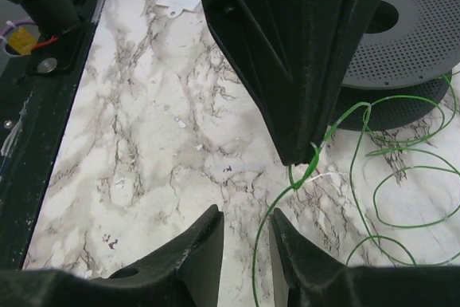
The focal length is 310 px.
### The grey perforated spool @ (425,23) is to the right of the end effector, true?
yes

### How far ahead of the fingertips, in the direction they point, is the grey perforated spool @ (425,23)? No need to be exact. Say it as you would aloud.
two hundred twenty-four millimetres

